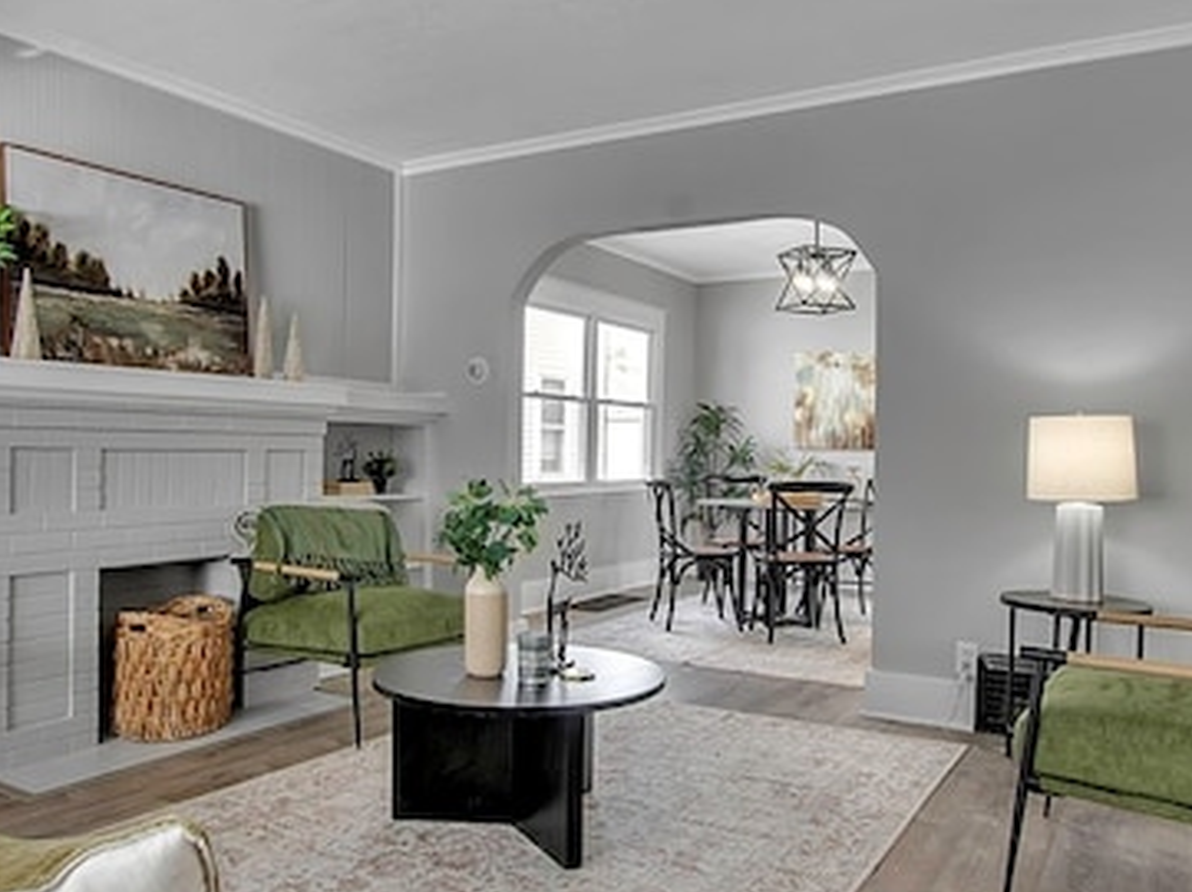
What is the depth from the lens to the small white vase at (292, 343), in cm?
514.5
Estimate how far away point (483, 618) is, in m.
3.23
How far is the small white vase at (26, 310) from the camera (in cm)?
407.4
